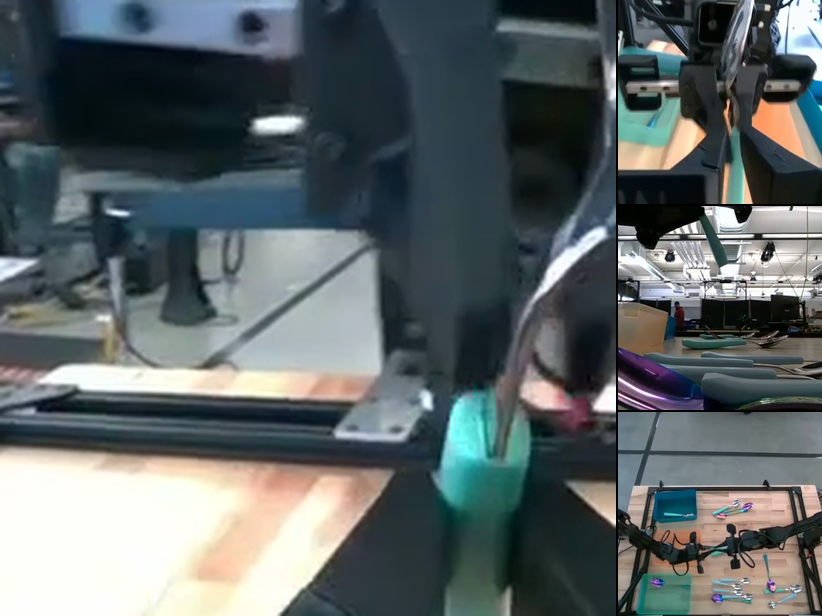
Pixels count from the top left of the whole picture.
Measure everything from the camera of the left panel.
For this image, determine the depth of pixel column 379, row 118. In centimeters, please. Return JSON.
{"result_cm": 15.0}

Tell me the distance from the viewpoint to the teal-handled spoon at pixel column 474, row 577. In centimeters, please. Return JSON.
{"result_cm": 9.8}

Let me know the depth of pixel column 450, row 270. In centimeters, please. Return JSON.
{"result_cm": 11.4}

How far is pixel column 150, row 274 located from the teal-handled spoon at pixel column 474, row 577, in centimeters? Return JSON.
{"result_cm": 444.4}

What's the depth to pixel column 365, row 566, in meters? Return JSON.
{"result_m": 0.078}

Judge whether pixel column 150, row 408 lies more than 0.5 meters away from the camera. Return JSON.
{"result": true}

